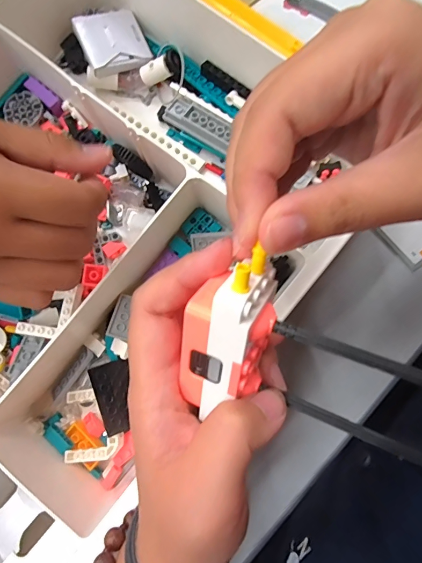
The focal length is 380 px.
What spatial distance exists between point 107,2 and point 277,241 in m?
0.327

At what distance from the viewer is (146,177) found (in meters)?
0.299

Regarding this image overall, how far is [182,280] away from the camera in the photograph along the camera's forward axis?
0.136 meters

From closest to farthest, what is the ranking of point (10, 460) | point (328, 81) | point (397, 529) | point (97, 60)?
point (328, 81) → point (397, 529) → point (10, 460) → point (97, 60)

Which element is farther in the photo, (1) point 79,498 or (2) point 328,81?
(1) point 79,498

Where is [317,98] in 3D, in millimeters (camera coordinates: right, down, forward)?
(30, -51, 105)

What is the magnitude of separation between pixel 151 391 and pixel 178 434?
1.8 centimetres

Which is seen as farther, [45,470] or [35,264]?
[45,470]

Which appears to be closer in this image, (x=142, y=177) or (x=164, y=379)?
(x=164, y=379)

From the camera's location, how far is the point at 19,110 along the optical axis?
30.9 cm

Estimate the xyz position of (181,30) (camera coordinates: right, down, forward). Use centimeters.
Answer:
(-2.3, -19.7, 29.6)

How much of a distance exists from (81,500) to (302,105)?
243mm

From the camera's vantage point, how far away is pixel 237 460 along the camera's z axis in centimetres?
11.7

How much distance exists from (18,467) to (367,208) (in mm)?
236

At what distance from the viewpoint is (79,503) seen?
22.6 cm

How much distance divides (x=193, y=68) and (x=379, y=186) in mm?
251

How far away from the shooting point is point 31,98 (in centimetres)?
31.1

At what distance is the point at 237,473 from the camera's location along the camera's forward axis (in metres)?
0.117

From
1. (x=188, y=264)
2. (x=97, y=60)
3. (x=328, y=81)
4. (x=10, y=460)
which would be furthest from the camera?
(x=97, y=60)

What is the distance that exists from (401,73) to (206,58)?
23.8cm

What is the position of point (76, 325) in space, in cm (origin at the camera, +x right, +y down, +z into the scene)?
(-10.0, 3.3, 28.1)

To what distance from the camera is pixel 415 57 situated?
0.099 metres

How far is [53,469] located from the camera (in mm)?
243
